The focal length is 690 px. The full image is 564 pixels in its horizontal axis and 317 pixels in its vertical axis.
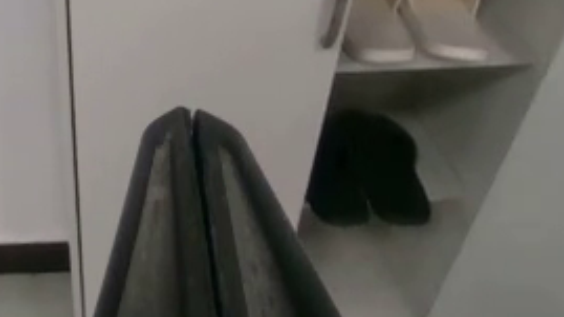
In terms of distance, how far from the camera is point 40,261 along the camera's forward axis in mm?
1122

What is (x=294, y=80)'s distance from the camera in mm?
701

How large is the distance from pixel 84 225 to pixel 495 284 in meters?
0.538

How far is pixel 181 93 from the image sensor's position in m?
0.671

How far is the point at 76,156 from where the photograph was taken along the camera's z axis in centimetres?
70.1

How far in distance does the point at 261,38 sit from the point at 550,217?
0.440 m

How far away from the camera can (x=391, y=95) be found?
1086 millimetres

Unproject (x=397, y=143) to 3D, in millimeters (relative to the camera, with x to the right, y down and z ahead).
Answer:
(144, -20, 958)

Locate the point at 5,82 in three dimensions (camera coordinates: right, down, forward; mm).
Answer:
(-385, -106, 902)

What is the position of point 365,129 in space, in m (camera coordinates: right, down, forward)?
(0.105, -0.040, 0.971)

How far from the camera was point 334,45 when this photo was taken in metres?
0.684

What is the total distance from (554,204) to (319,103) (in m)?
0.335

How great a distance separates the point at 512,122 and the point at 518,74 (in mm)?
56

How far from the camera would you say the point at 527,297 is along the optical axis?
0.952 meters

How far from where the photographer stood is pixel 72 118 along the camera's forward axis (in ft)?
2.193

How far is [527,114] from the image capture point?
0.845m

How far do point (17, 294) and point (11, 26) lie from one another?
1.588 ft

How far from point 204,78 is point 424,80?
46.5 centimetres
